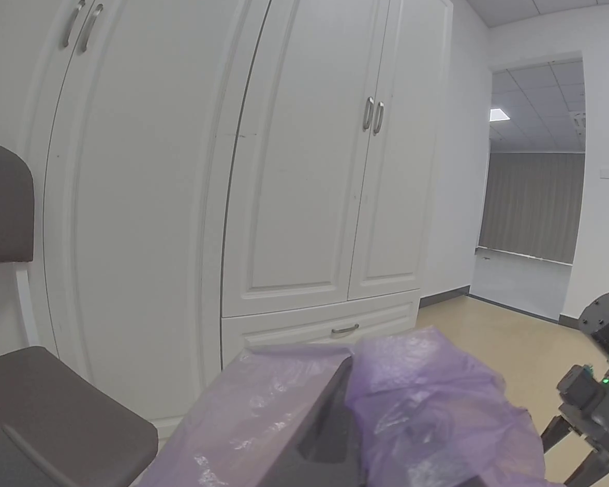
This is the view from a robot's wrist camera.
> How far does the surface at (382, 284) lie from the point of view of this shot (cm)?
The camera is 93.6cm from the surface at (382, 284).
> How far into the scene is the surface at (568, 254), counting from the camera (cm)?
It's 353.2cm away.
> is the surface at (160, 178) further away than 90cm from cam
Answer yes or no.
no
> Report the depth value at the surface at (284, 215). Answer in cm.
Roughly 70.6cm.
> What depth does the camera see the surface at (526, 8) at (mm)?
Roughly 1346mm from the viewpoint.
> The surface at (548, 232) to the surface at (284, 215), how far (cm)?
Best guess: 553.8cm.
